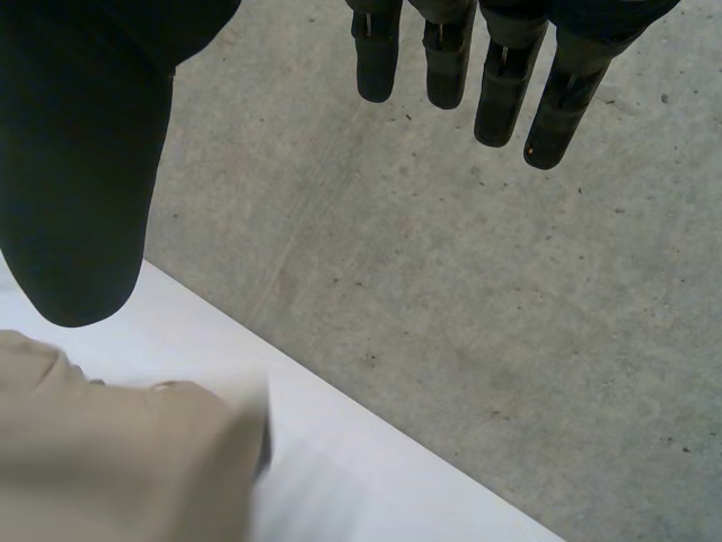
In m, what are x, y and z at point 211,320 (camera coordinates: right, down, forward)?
(-0.240, 0.087, 0.734)

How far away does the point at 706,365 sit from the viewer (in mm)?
586

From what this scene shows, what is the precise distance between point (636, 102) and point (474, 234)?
27.0cm

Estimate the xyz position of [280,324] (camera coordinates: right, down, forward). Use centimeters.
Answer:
(-12.8, 9.6, 74.5)

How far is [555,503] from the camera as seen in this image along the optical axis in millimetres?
654

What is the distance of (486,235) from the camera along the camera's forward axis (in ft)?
2.124

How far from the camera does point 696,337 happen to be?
23.10 inches

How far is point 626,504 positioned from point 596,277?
32.9 centimetres

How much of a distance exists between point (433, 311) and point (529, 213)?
197mm

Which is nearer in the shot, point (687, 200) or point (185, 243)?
point (687, 200)

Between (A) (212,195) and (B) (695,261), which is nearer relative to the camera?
(B) (695,261)

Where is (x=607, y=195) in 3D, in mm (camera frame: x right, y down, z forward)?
(341, -97, 600)

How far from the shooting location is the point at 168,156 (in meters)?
0.775

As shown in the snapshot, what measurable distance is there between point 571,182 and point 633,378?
0.937 feet

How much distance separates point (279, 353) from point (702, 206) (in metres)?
0.640

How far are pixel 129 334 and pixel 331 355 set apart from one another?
301 millimetres

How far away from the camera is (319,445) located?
1.992 feet

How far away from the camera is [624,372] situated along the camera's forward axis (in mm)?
614

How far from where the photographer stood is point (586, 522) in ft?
2.120

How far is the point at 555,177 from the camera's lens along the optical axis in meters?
0.616
